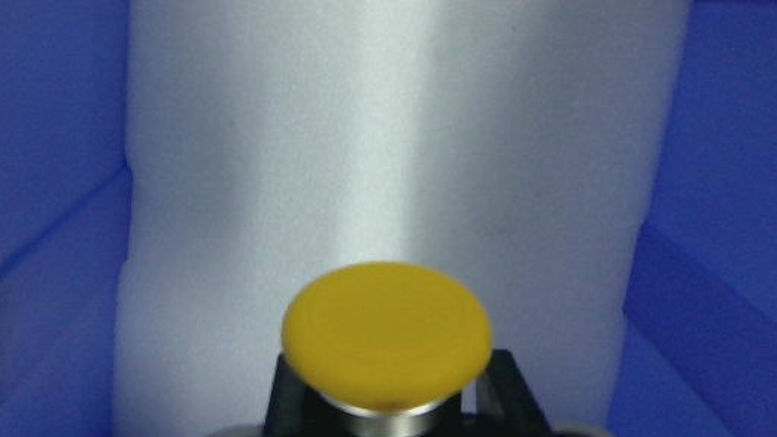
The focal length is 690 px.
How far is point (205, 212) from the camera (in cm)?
23.1
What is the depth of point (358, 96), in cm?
22.3
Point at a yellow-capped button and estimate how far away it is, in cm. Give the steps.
Pixel: (388, 337)
Opposite edges: (282, 337), (489, 337)
Size in pixels = 489 - 282 = 207 px
Actual size: about 4.1 cm
Distance = focal length * actual size / size in pixels = 690 * 4.1 / 207 = 13.7 cm
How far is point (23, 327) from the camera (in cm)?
16.2
